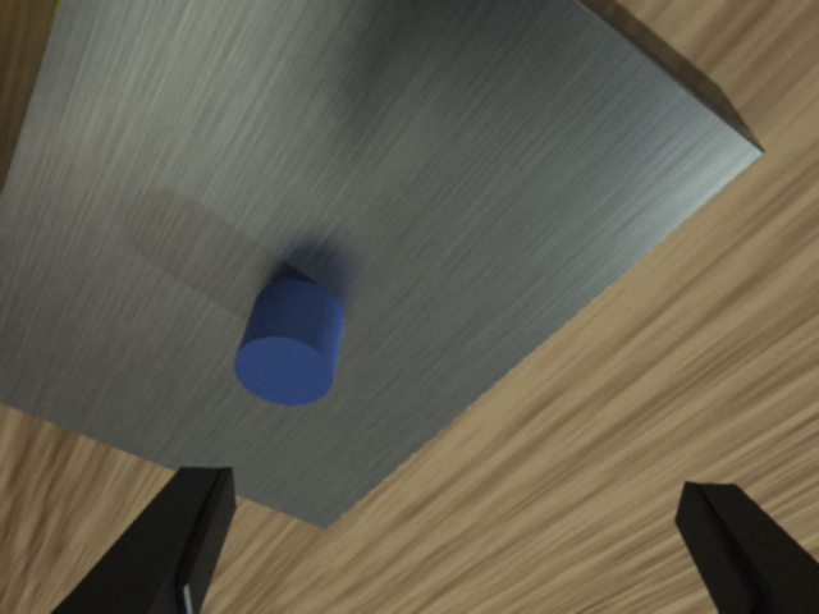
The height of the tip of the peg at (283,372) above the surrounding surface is 2.1 centimeters.
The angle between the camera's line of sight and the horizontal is 49 deg.
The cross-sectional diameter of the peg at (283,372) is 2.4 centimeters.
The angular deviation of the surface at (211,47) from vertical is 90 deg.
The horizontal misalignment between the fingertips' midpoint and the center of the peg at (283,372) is 4.5 centimeters.
